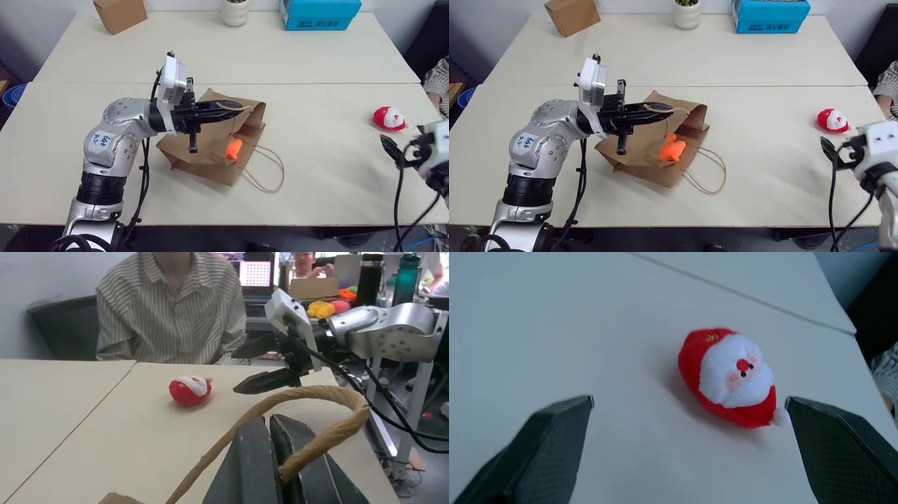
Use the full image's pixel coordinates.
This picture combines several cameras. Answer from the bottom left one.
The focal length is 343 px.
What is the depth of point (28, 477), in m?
0.378
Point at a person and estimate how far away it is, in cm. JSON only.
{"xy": [173, 299], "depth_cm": 88.4}
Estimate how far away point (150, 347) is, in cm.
89.0
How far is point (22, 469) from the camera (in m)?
0.390
